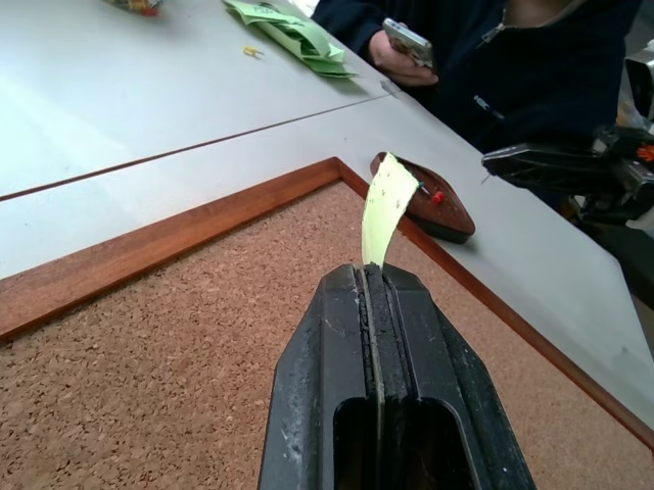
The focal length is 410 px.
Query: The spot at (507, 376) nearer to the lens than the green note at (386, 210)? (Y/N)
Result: N
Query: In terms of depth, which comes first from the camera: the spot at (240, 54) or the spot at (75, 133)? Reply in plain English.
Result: The spot at (75, 133) is nearer.
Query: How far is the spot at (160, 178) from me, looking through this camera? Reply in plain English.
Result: 197 millimeters.
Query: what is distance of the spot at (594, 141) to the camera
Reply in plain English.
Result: Roughly 264 millimeters from the viewpoint.
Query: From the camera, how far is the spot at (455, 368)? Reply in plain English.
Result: It's roughly 65 millimeters from the lens.
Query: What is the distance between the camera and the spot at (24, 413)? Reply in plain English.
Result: Somewhere near 108 millimeters.
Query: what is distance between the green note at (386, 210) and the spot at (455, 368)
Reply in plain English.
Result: Looks like 50 millimeters.
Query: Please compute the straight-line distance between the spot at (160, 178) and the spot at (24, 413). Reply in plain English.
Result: Estimated: 119 millimeters.
